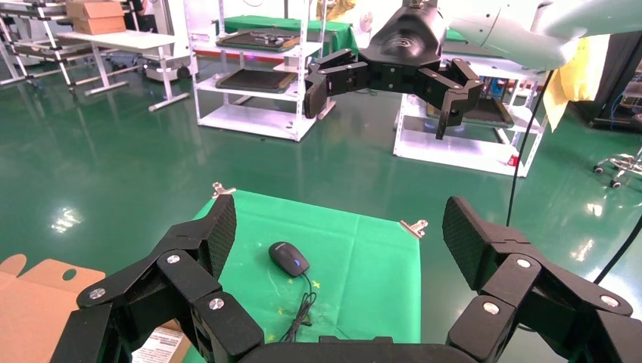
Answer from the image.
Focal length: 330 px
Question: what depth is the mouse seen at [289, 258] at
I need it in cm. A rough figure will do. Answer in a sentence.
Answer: Seen from the camera, the mouse seen at [289, 258] lies at a depth of 69 cm.

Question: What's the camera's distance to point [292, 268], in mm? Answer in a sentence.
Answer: In this image, the depth of point [292, 268] is roughly 679 mm.

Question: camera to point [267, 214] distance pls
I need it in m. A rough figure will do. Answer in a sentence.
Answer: From the lens, point [267, 214] is about 0.84 m away.

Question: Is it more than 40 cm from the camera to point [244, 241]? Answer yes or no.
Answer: Yes

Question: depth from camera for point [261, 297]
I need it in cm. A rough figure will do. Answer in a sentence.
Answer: In this image, the depth of point [261, 297] is roughly 64 cm.

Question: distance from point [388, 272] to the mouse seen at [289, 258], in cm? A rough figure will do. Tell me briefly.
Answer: Straight-line distance, point [388, 272] to the mouse seen at [289, 258]: 21 cm.

